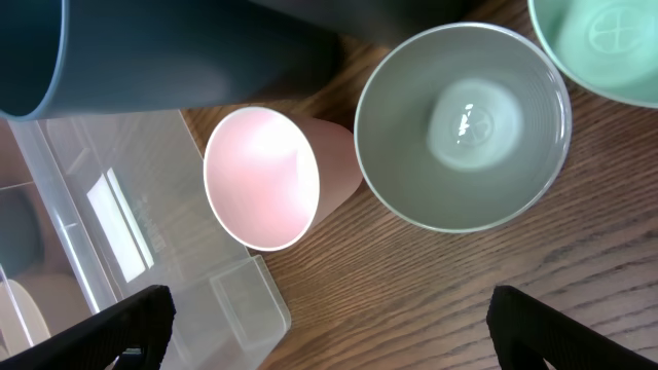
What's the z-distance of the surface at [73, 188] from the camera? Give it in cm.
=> About 42.8 cm
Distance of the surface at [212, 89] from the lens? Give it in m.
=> About 0.145 m
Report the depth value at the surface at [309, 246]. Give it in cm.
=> About 26.6 cm
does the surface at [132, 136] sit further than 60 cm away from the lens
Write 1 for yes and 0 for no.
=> 0
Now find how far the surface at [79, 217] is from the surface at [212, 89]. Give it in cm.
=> About 11.0 cm
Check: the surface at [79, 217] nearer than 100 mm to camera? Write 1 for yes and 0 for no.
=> 0
